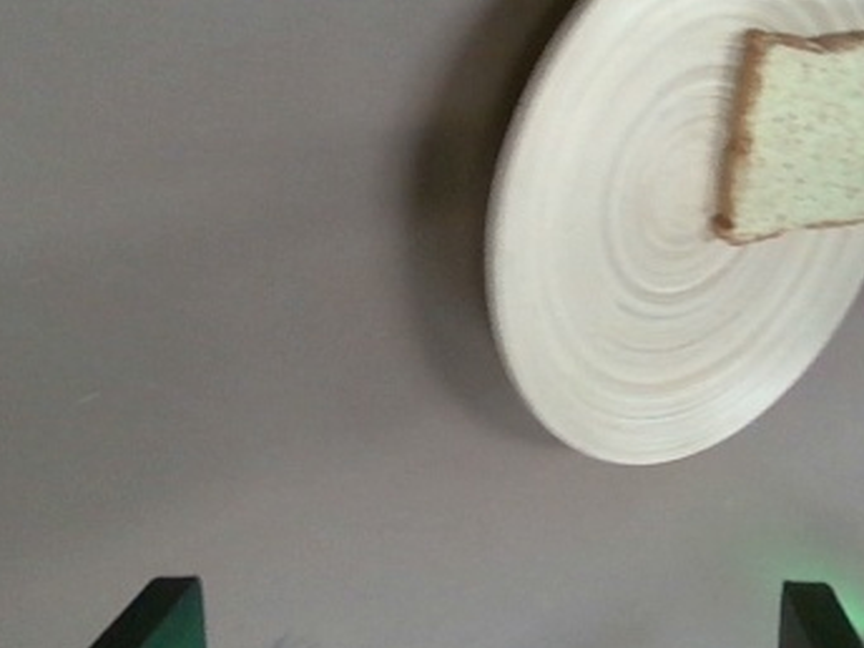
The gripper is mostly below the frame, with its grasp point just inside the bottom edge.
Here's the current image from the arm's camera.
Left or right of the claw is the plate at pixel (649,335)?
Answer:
Right.
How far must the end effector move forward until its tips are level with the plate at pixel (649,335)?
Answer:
14.3 in.
